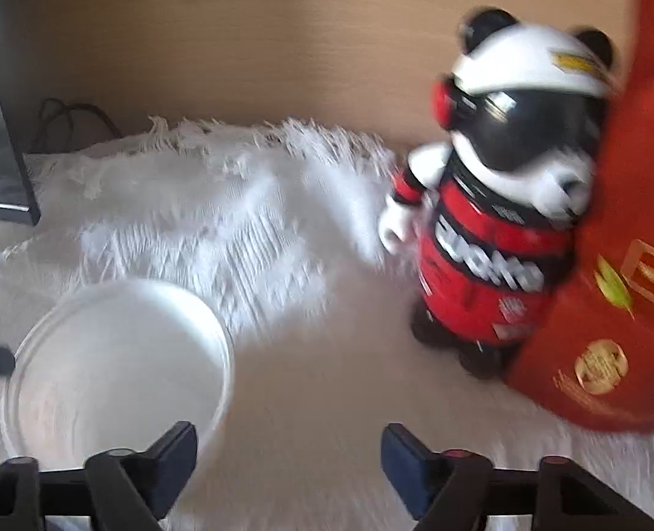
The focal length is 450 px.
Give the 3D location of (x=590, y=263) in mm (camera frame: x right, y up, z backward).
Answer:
(147, 5, -222)

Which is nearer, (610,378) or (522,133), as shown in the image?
(522,133)

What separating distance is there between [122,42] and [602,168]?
0.377 metres

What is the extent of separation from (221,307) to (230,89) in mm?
182

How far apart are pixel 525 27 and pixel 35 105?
466 millimetres

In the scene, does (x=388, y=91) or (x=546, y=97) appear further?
(x=388, y=91)

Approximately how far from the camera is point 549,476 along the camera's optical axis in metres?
0.075

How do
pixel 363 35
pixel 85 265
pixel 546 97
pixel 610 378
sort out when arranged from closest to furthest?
1. pixel 546 97
2. pixel 610 378
3. pixel 363 35
4. pixel 85 265

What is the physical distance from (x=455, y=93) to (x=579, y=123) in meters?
0.060

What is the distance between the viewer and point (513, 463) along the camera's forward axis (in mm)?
270

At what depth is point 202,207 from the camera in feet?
1.192

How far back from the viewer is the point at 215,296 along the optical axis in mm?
340

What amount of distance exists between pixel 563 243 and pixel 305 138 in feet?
0.670

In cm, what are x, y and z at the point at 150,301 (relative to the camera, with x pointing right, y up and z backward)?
(-11.2, -2.1, -27.2)

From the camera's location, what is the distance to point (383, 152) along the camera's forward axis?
1.104ft

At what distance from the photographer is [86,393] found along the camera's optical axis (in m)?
0.258

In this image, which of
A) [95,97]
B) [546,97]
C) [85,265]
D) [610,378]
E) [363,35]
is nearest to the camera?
[546,97]

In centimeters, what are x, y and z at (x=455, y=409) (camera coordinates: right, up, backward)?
(9.4, -10.0, -30.2)

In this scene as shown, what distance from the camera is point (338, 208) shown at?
0.355 meters

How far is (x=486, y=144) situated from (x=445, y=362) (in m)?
0.186

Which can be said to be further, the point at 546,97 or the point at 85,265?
the point at 85,265

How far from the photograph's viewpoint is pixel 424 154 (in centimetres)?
26.1

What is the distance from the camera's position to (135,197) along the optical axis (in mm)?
357
